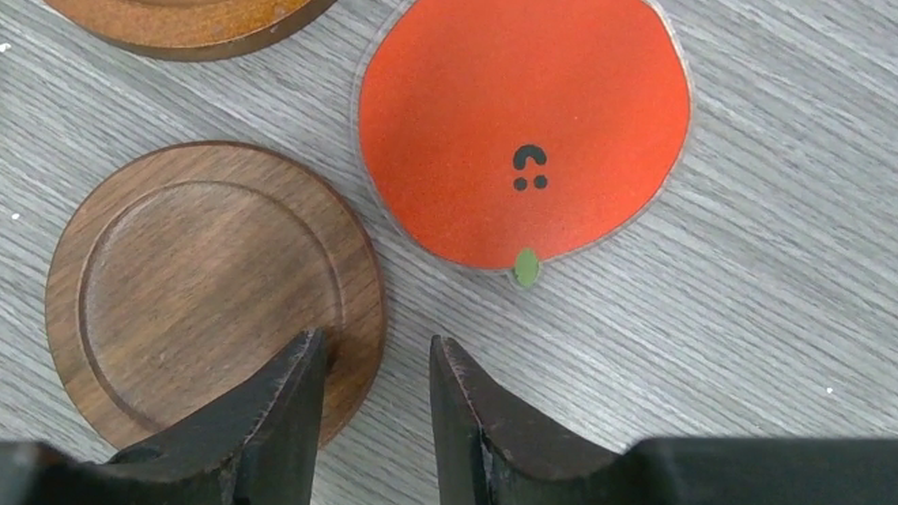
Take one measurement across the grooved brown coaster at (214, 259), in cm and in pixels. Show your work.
Physical size ≈ 9.0 cm
Edge pixels: (46, 296), (382, 292)
Size in pixels = sqrt((382 - 46)^2 + (296 - 292)^2) = 336 px
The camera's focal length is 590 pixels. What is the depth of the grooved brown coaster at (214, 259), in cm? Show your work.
Distance from the camera = focal length * physical size / size in pixels = 590 * 9.0 / 336 = 15.8 cm
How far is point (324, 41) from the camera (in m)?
0.155
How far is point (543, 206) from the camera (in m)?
0.153
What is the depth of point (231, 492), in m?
0.062
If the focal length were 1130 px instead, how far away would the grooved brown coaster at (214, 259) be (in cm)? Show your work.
Distance from the camera = focal length * physical size / size in pixels = 1130 * 9.0 / 336 = 30.3 cm
